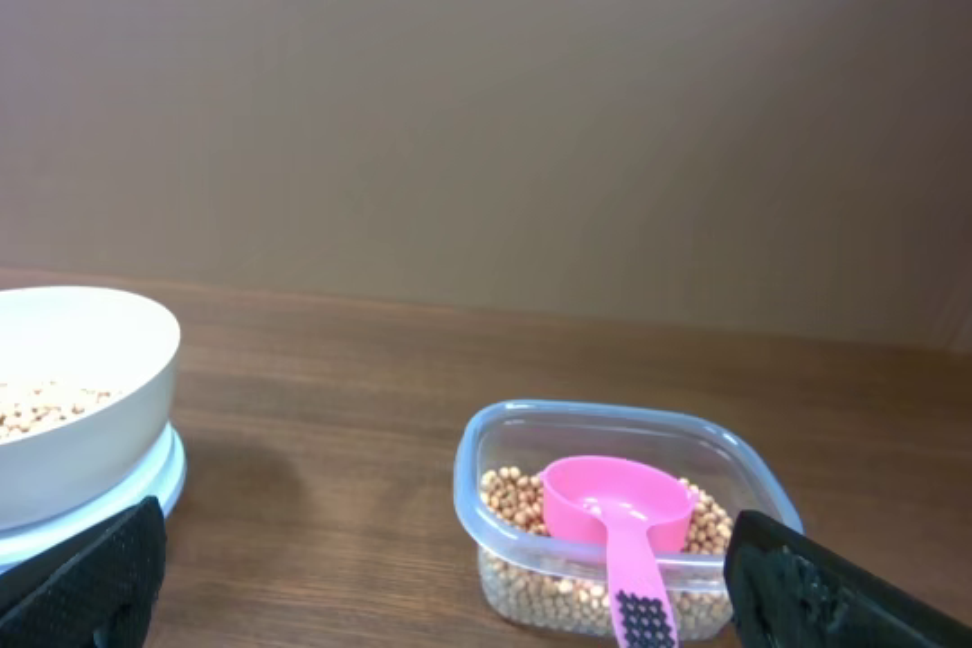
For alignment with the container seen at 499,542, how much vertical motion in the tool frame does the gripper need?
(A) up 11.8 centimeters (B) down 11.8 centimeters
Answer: B
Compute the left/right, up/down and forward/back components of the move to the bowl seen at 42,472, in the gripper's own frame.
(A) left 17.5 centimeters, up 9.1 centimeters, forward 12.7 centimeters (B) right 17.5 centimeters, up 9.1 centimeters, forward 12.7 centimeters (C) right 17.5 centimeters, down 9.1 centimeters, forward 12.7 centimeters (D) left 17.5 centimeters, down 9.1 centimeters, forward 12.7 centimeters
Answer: D
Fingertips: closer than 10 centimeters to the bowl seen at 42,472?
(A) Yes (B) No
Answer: B
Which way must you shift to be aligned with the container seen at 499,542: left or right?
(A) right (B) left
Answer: A
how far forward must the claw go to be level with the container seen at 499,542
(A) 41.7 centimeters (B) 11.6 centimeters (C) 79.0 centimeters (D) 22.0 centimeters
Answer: B
